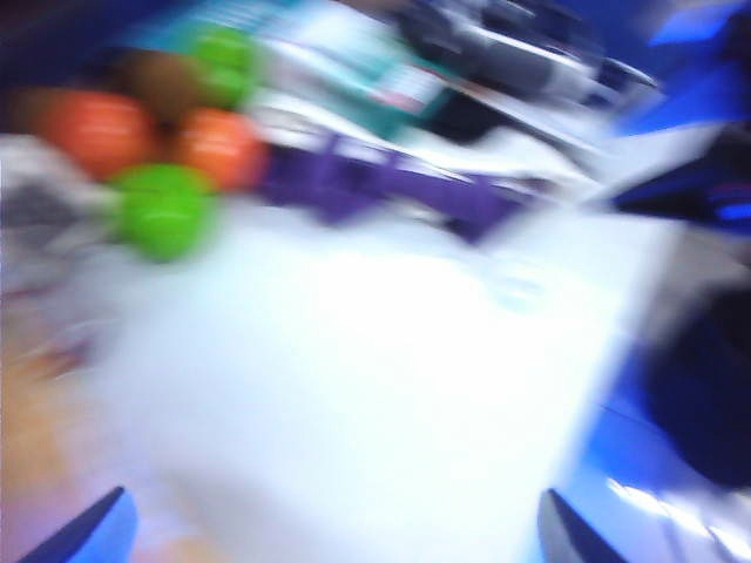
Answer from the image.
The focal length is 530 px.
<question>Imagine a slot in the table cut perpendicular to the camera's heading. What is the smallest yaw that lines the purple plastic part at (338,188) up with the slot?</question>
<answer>Roughly 7°.</answer>
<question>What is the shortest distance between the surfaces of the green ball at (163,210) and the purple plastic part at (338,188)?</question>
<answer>Roughly 4.2cm.</answer>
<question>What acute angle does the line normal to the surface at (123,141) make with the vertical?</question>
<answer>Roughly 64°.</answer>
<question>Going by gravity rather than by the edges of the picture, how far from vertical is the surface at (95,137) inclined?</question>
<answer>Roughly 42°.</answer>
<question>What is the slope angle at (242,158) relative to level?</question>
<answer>Roughly 65°.</answer>
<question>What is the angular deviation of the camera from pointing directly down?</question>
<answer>Roughly 36°.</answer>
